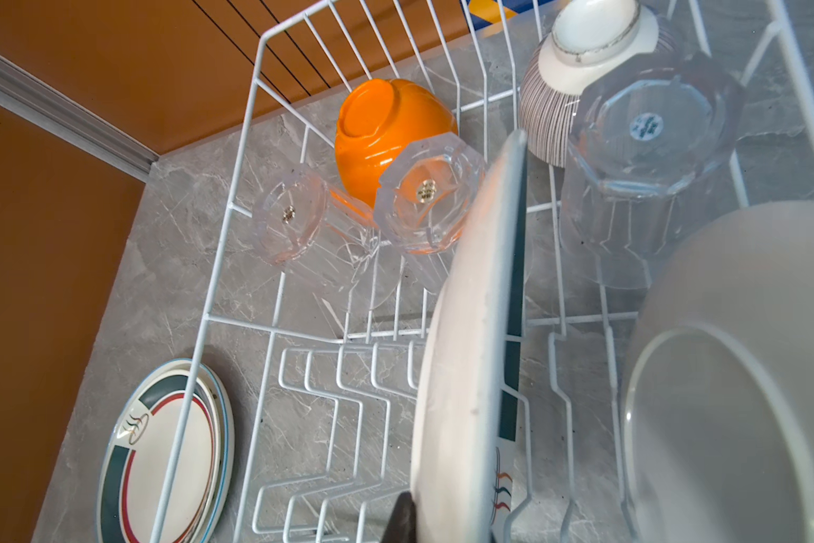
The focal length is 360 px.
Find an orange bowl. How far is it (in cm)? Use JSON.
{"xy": [393, 113], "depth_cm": 27.0}
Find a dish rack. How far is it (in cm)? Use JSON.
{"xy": [368, 394], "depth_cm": 30.3}
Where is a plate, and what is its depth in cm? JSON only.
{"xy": [136, 458], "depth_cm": 39.0}
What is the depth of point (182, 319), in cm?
44.9
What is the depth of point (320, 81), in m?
0.478
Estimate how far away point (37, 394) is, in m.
0.506
